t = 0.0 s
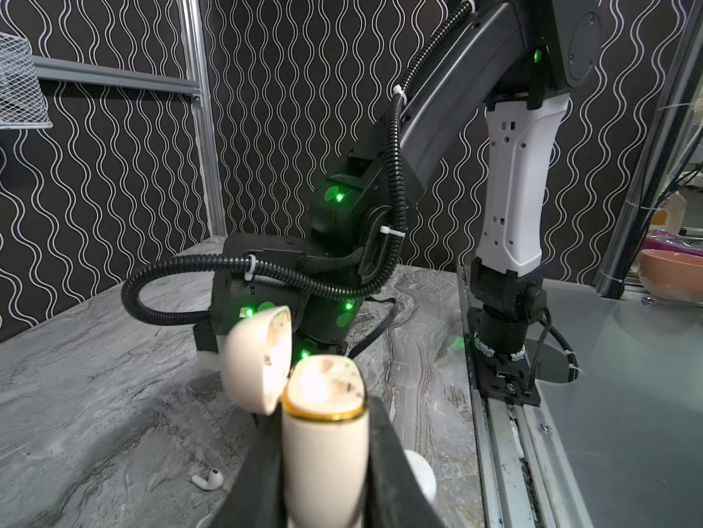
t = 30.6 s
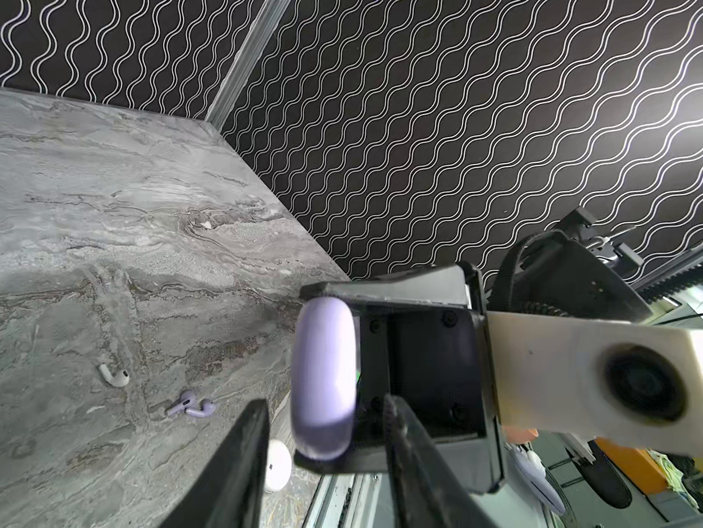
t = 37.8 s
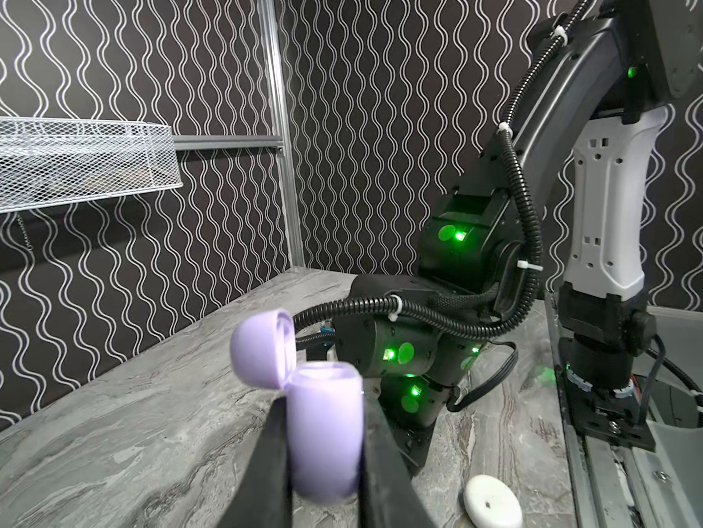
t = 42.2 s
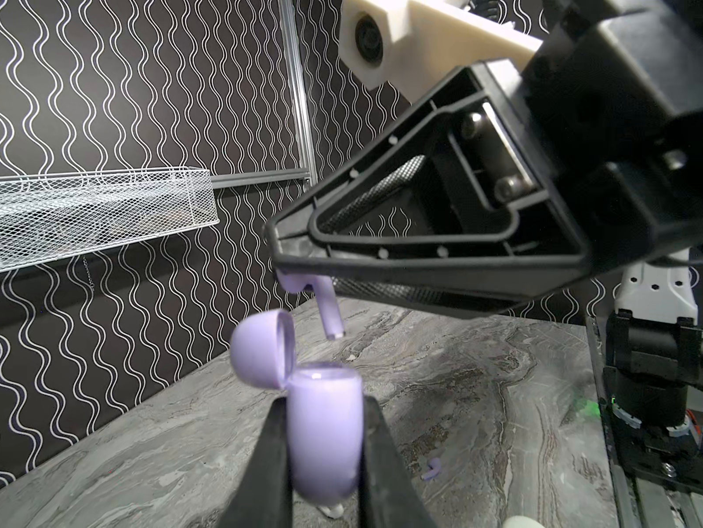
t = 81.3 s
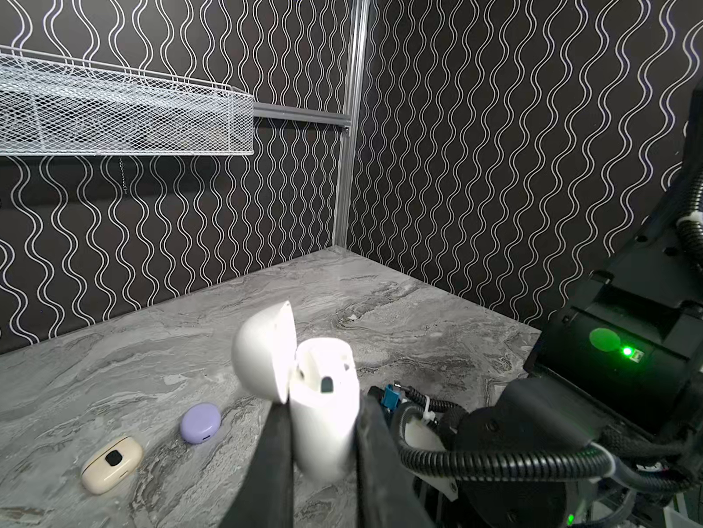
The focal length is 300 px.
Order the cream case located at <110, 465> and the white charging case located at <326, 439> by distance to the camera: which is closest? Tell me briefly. the white charging case
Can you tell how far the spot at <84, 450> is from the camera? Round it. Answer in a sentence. The depth is 0.34 meters.
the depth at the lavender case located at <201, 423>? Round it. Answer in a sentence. I'd estimate 0.38 meters.
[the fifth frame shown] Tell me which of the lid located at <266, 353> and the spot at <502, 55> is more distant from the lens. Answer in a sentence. The spot at <502, 55> is further away.
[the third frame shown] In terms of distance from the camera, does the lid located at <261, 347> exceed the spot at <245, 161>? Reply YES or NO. NO.
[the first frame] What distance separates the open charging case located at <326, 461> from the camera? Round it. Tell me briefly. About 0.07 meters from the camera.
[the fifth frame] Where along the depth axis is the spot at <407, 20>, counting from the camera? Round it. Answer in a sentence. That's 0.77 meters.
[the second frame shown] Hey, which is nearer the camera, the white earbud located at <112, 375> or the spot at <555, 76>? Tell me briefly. Looks like the white earbud located at <112, 375>.
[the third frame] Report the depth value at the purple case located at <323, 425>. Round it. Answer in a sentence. I'd estimate 0.07 meters.
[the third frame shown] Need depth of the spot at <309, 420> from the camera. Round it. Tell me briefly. Estimated at 0.07 meters.
